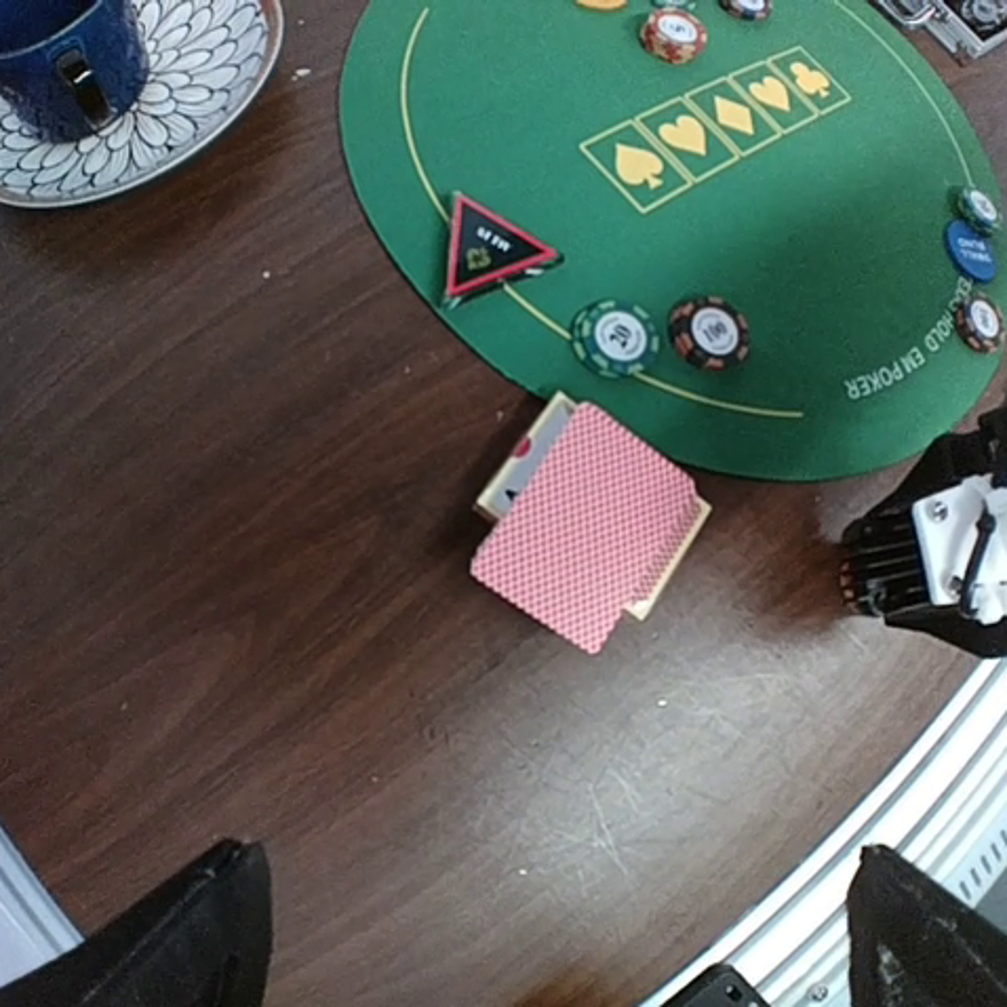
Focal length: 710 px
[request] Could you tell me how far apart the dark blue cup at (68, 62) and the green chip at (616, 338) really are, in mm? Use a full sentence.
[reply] Measured in 3D, the distance from the dark blue cup at (68, 62) to the green chip at (616, 338) is 309 mm.
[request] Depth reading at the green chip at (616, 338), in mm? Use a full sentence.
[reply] The scene depth at the green chip at (616, 338) is 345 mm.
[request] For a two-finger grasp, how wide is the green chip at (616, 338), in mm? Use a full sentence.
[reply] The green chip at (616, 338) measures 45 mm across.
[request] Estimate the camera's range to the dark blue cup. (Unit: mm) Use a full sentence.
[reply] The dark blue cup lies at roughly 230 mm from the camera.
